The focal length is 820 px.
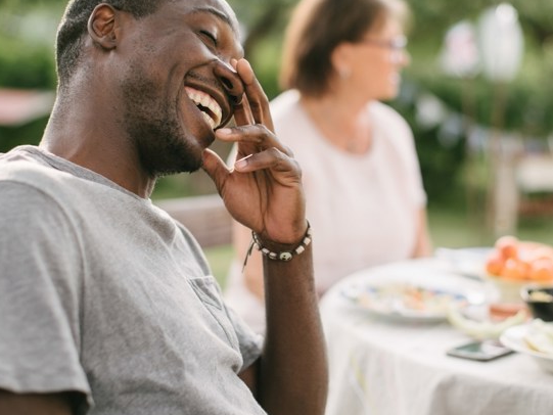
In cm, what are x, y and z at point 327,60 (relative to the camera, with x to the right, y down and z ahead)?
(21, -60, 336)

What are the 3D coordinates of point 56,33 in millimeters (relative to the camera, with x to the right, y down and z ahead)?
(-387, -308, 1487)

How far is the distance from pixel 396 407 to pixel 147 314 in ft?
2.86

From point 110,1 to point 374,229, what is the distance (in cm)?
204

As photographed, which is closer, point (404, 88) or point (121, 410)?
point (121, 410)

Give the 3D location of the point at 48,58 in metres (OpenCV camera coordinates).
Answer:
(-4.00, -2.62, 14.86)

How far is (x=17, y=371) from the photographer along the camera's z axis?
3.38ft

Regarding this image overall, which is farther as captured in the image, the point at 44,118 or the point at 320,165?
the point at 44,118

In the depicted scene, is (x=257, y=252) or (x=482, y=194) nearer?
(x=257, y=252)

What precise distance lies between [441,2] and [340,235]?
783 centimetres

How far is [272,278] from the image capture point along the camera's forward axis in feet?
5.74

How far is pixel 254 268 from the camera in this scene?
9.70 feet

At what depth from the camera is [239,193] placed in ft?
5.56

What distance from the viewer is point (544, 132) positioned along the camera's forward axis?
1229cm

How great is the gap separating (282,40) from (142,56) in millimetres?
10333

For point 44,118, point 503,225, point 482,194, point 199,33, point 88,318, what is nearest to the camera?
point 88,318

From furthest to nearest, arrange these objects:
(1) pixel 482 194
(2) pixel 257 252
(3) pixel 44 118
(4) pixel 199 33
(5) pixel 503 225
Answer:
(3) pixel 44 118
(1) pixel 482 194
(5) pixel 503 225
(2) pixel 257 252
(4) pixel 199 33

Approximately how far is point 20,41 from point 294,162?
14.7 meters

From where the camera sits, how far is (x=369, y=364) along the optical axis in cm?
200

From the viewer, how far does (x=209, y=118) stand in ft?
4.81

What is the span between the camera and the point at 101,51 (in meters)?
1.37

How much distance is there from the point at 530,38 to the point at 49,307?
13.1 m

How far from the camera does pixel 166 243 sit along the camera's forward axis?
1.43 metres
